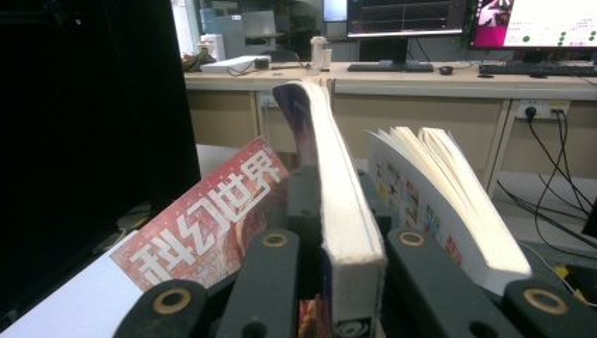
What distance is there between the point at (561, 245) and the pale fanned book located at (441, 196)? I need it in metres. Approx. 1.78 meters
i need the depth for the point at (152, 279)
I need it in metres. Approx. 0.26 meters
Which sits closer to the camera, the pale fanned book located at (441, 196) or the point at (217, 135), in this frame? The pale fanned book located at (441, 196)
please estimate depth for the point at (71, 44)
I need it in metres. Approx. 1.17 meters
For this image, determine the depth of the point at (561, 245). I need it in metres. Approx. 1.46 meters
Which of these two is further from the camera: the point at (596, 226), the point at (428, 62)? The point at (428, 62)
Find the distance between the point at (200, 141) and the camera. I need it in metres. Approx. 1.89 meters
